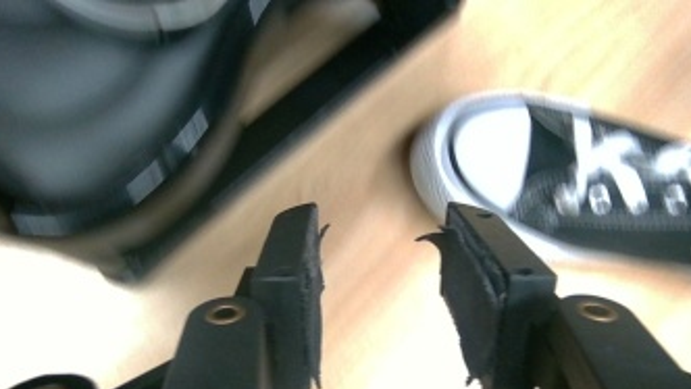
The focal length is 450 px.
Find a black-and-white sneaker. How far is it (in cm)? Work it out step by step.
Location: (627, 192)
Edge pixels: (595, 248), (619, 122)
Apparent span = sqrt((619 - 595)**2 + (248 - 122)**2) = 128 px
Actual span ~ 6.7 cm
Depth = focal length * actual span / apparent span = 450 * 6.7 / 128 = 23.6 cm
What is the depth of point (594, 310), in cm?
7.7
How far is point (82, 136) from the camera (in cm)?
14.9
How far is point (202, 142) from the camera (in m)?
0.147
